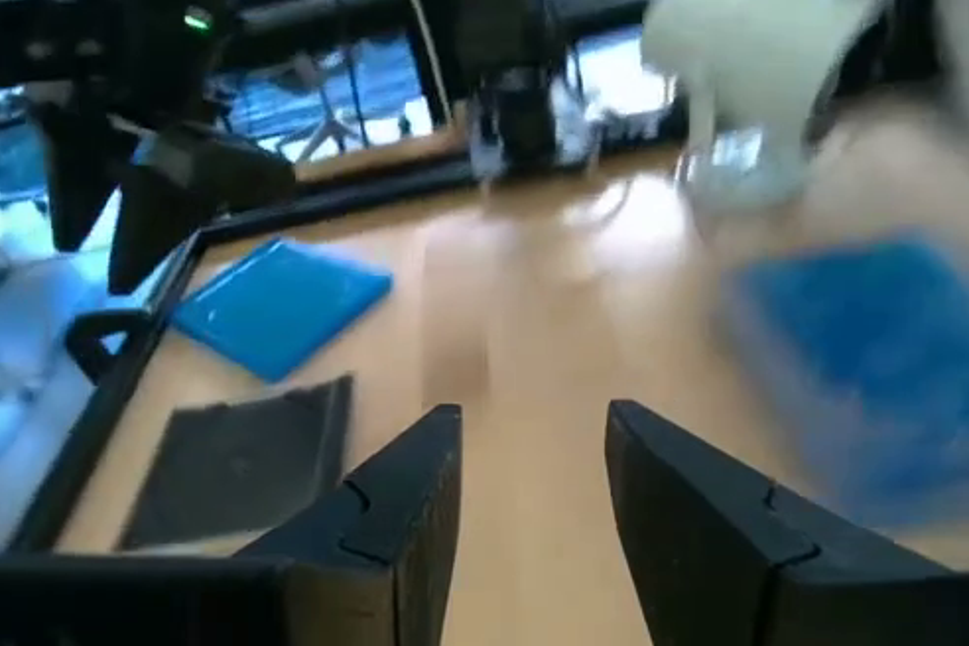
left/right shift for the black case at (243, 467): 15 cm left
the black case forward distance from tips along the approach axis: 26 cm
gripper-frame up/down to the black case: 18 cm down
